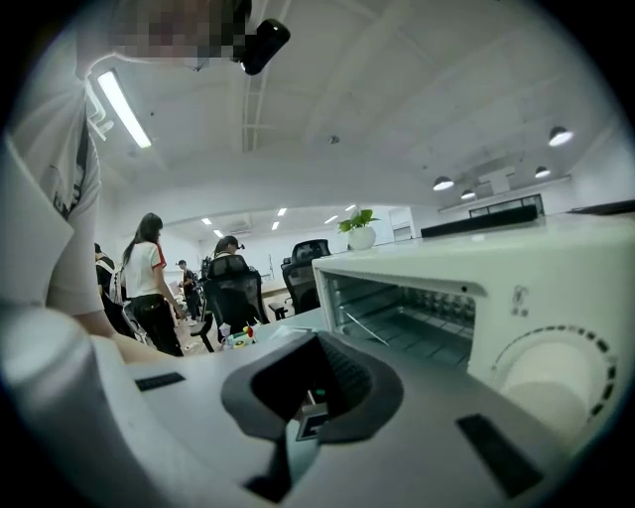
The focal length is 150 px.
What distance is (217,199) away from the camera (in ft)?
7.645

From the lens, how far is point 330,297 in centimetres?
35.9

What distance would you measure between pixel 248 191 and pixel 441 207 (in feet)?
21.486

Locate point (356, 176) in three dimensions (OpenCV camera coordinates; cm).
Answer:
(91.1, -198.2, 336.6)

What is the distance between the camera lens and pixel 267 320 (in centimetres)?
129.5

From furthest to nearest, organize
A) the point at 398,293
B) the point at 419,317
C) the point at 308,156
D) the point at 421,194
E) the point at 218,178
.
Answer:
the point at 421,194 → the point at 308,156 → the point at 218,178 → the point at 398,293 → the point at 419,317

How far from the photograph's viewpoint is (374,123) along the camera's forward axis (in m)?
2.411

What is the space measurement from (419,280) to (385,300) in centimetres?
34.8

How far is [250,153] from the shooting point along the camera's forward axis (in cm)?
251.3

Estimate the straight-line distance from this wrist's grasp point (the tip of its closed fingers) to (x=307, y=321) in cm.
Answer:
57.1

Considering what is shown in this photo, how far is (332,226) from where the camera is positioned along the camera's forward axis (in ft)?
19.241

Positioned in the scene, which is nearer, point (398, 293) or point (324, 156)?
point (398, 293)

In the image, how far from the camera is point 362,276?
15.1 cm

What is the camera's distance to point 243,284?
125.0cm

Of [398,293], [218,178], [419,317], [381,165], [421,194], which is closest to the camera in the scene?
[419,317]

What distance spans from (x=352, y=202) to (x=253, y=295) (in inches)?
116.95

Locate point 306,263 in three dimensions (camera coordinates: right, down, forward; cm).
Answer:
(-9.7, 4.9, 106.6)

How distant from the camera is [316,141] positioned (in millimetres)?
2841

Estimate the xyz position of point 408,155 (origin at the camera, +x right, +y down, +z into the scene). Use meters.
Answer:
(2.473, -2.833, 3.352)

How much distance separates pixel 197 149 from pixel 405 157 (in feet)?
16.447

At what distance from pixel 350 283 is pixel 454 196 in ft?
23.585

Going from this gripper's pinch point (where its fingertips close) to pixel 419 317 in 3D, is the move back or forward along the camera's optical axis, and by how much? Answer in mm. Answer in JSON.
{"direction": "forward", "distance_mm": 227}

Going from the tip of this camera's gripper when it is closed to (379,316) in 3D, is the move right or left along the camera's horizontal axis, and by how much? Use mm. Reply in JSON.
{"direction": "right", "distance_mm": 172}

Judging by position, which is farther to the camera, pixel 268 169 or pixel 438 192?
pixel 438 192

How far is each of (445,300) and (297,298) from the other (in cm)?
95.9

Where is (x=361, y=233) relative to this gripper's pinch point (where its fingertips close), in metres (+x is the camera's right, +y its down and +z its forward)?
(0.091, -0.099, 0.186)

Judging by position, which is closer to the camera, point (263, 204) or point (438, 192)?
point (263, 204)
